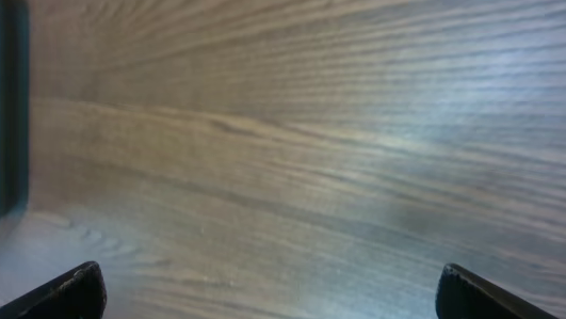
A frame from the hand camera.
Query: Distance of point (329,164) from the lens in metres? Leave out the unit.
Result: 0.288
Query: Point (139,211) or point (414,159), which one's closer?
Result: point (414,159)
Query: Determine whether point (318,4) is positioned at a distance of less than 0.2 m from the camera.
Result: Nope
